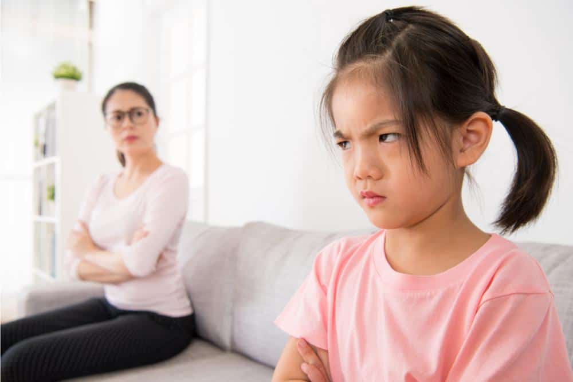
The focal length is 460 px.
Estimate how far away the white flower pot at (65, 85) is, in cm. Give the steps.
Edge pixels: (54, 79), (77, 81)
Real size ~ 17.0 cm
Size in the image = sqrt((77 - 54)**2 + (81 - 79)**2) = 23 px
Depth = focal length * real size / size in the image = 460 * 17.0 / 23 = 340.0 cm
